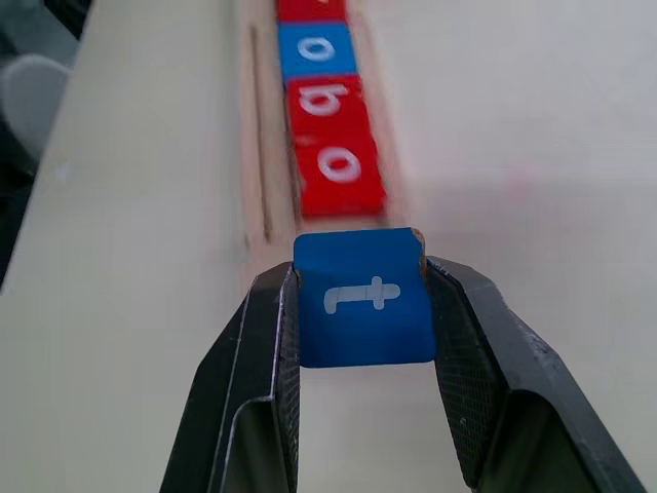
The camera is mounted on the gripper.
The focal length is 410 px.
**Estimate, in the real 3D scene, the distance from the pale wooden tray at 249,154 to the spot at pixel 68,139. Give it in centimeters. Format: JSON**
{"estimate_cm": 7.7}

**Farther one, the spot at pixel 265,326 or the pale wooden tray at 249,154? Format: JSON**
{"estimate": "pale wooden tray at 249,154"}

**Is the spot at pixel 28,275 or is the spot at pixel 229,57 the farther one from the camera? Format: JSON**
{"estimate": "spot at pixel 229,57"}

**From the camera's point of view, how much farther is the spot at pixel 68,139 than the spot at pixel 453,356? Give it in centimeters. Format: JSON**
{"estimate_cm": 8.7}

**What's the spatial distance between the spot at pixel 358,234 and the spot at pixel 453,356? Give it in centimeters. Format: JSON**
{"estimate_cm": 3.9}

